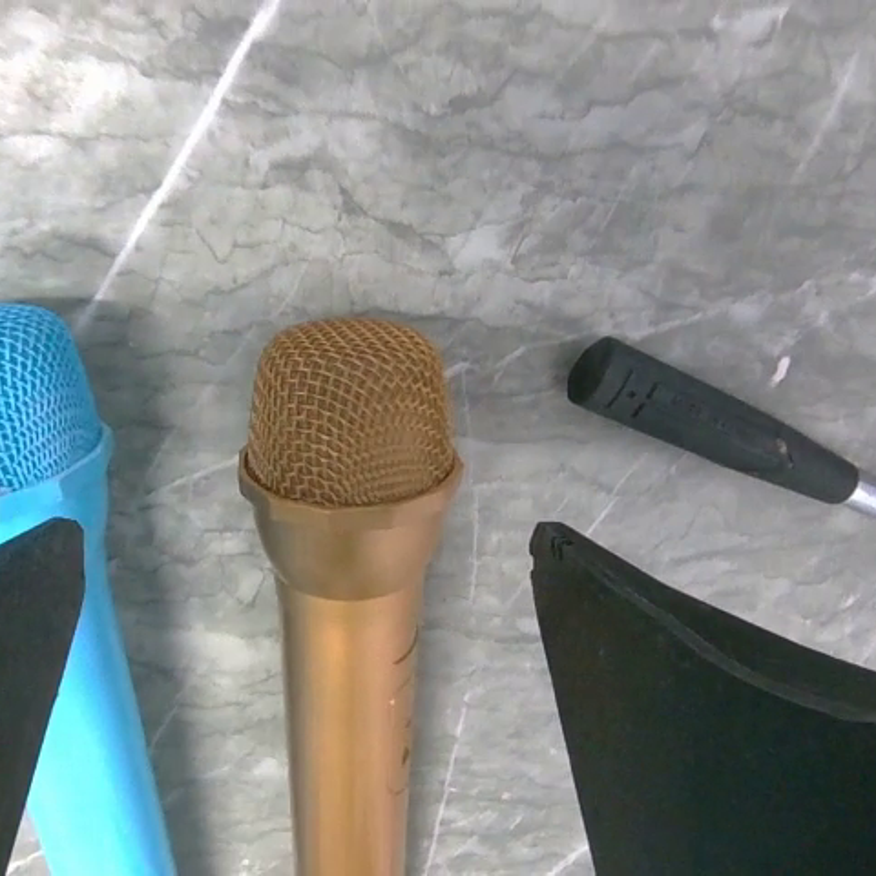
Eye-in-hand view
**Question:** A box must be placed so both the hammer at pixel 628,387 and the gold microphone at pixel 349,460 are to its left in the image. Which one should it sit just beside, the hammer at pixel 628,387 or the gold microphone at pixel 349,460? Format: JSON
**Answer:** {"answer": "the hammer"}

**Question:** Sliding the camera sideways to get the hammer at pixel 628,387 out of the shot quickest, which way should it move, left or right? Format: JSON
**Answer:** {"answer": "left"}

